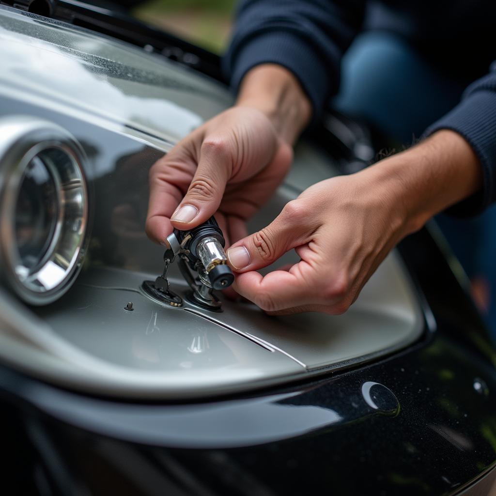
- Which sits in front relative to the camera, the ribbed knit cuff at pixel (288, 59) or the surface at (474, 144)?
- The surface at (474, 144).
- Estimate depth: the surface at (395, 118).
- 76.8 centimetres.
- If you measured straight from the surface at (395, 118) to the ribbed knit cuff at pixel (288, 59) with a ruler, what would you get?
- 22.7 centimetres.
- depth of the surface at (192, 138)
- 42.6 centimetres.
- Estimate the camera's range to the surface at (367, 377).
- 39.5 centimetres.
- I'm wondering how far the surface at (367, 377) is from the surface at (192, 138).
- 17.1 centimetres.
